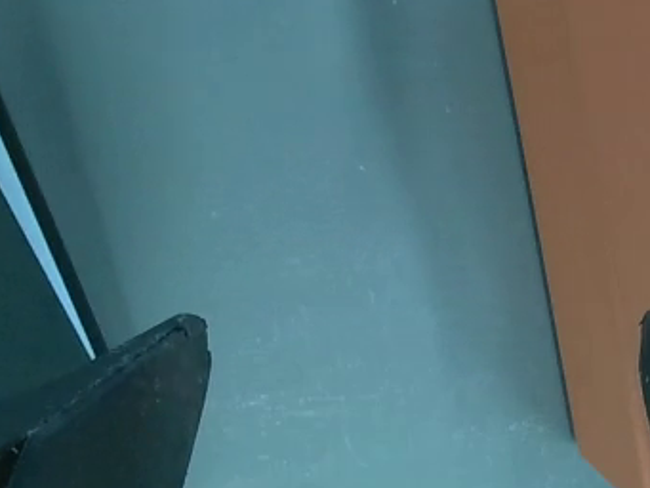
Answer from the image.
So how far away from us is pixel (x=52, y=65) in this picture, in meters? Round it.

about 0.30m

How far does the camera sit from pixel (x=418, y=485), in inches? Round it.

about 14in

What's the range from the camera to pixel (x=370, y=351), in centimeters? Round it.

about 34cm

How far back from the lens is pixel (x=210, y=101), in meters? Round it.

about 0.31m

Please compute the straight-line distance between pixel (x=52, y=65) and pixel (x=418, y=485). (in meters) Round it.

about 0.24m

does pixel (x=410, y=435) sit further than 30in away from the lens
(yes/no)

no

